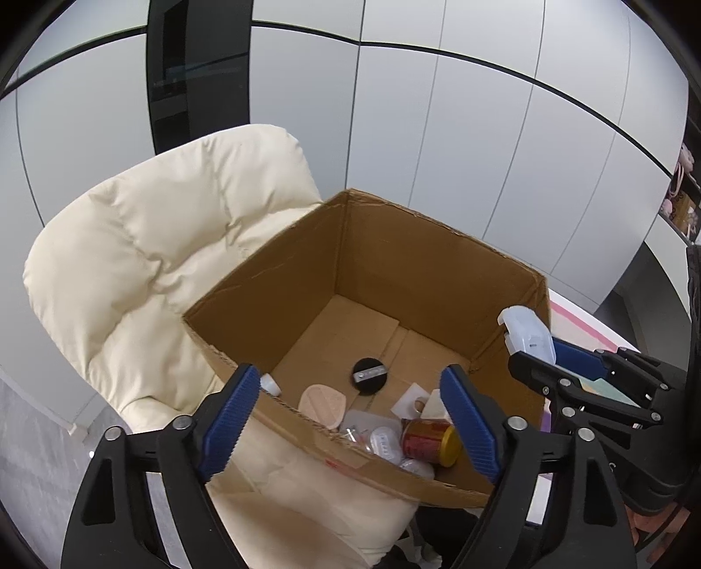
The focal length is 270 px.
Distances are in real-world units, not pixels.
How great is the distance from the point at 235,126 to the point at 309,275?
72.6 centimetres

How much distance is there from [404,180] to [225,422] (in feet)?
5.005

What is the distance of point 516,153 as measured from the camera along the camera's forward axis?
964 mm

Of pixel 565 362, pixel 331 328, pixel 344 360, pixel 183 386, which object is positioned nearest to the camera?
pixel 565 362

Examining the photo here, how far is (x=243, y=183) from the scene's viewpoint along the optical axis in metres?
0.383

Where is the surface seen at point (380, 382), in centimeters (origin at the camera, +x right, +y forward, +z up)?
(4.7, 37.4, -12.6)

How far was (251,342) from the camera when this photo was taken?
0.973 feet

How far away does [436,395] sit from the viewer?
34.2 centimetres

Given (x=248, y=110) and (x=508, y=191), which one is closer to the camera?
(x=248, y=110)

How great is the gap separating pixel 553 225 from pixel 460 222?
53.8 centimetres

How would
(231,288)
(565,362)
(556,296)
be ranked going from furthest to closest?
(556,296), (231,288), (565,362)

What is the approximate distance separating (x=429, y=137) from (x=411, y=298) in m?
1.145

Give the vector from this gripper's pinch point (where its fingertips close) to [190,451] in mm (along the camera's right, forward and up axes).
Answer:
(-45, -72, -10)

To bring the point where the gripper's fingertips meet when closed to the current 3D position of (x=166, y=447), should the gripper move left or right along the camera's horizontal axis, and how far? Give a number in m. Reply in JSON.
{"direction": "left", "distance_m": 0.051}

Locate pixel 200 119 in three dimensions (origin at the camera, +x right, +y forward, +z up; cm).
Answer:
(-117.8, 156.3, 141.1)

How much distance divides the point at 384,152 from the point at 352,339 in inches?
49.89

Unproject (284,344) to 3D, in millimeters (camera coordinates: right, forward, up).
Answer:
(-95, 389, -73)

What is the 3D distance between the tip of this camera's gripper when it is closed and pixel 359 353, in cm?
29.3

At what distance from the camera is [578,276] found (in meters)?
1.109

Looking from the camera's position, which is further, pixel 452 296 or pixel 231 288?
pixel 452 296

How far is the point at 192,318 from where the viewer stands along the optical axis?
0.634ft

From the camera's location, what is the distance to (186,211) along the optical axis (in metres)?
0.323

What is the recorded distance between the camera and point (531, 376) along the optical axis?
0.415ft

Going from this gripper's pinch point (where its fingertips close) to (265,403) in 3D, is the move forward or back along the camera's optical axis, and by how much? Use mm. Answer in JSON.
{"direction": "forward", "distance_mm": 54}

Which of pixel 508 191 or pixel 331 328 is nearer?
pixel 331 328

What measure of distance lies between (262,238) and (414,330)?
30.8 centimetres

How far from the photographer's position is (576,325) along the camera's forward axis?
1.509 feet
